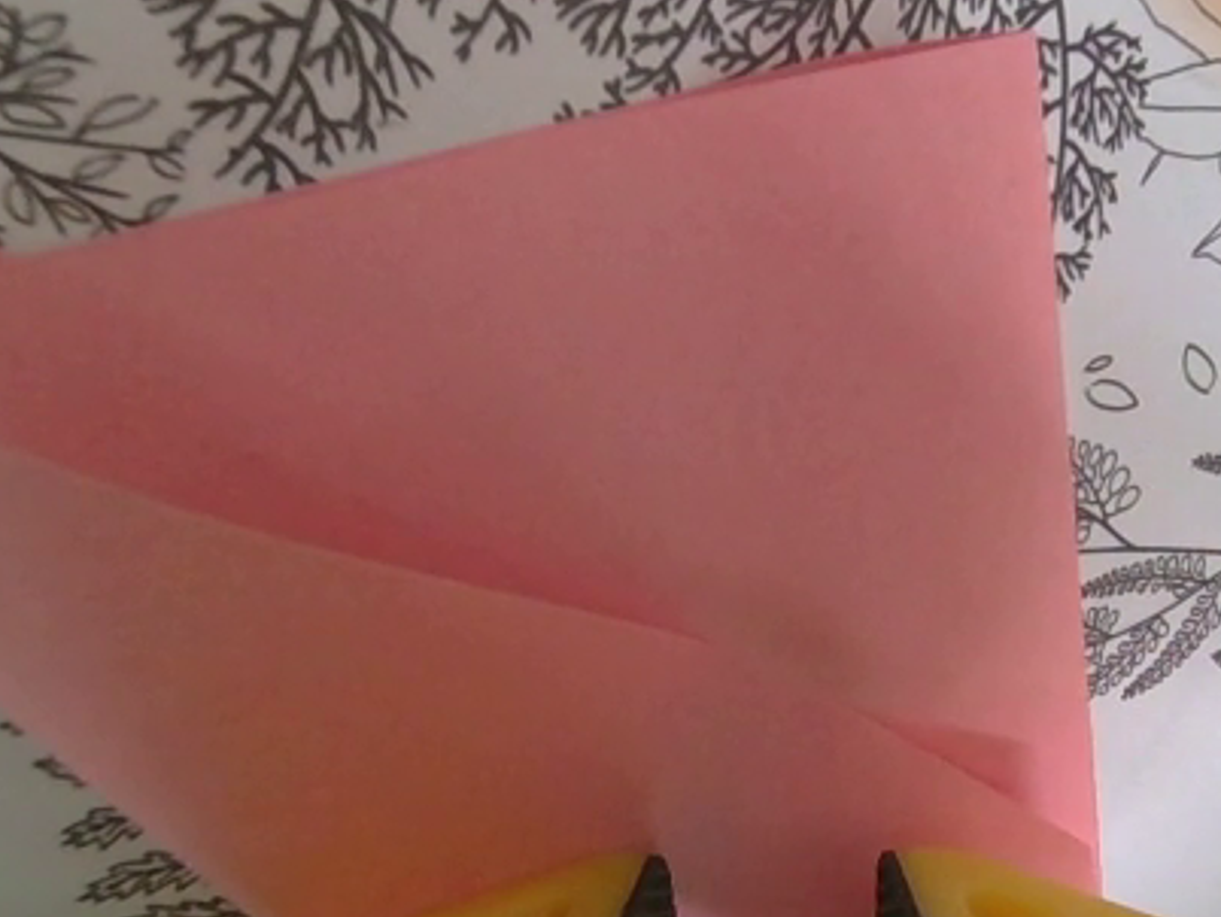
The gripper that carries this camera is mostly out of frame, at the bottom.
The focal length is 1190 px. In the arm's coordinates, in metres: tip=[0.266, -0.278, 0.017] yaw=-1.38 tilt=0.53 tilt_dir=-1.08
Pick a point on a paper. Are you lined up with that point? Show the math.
Paper: at (618, 405)
Spot straight below the gripper: (756, 882)
Error right in the image ~ -0.010 m
Error up in the image ~ 0.041 m
Image right, in the arm's axes = (cos(yaw), sin(yaw)) = (cos(-1.38), sin(-1.38)) = (0.190, -0.982)
Image up, in the arm's axes = (-sin(yaw), cos(yaw)) = (0.982, 0.190)
Move = error right * image right + error up * image up = -0.010 * (0.190, -0.982) + 0.041 * (0.982, 0.190) = (0.038, 0.018) m
Target = tip + move = (0.266, -0.278) + (0.038, 0.018) = (0.304, -0.260) m
Length of the move = sqrt(0.038**2 + 0.018**2) = 0.042 m
Lined up (within 0.02 m)? 0.042 >= 0.02, so no
